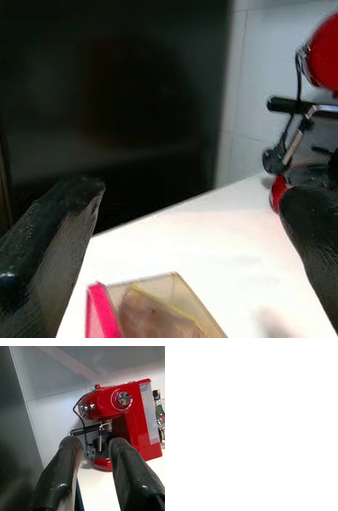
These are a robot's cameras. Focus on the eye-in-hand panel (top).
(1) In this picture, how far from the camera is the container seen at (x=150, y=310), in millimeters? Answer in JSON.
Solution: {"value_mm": 184}
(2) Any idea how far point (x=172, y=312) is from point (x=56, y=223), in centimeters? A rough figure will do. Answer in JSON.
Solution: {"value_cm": 14}
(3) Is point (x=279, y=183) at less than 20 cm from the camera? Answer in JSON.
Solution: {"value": false}
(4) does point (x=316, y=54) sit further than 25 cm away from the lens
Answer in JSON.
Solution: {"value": true}
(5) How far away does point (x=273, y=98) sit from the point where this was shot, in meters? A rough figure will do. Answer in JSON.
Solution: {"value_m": 0.49}
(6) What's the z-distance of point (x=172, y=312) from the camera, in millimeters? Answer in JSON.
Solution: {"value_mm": 183}
